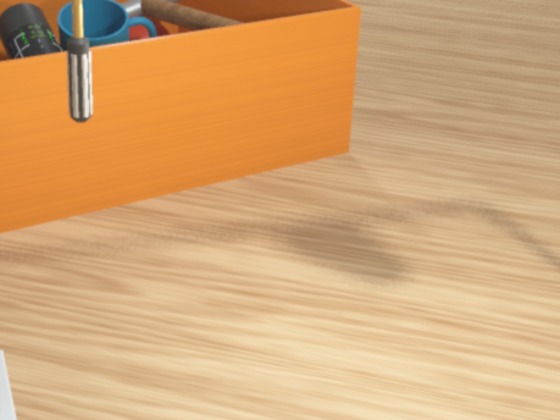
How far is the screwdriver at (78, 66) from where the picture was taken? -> Roughly 72.8 cm from the viewpoint.
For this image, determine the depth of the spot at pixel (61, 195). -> Around 111.5 cm.
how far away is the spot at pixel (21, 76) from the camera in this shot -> Looks like 103.9 cm.
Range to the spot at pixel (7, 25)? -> Its depth is about 132.4 cm.
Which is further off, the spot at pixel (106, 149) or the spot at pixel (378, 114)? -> Probably the spot at pixel (378, 114).
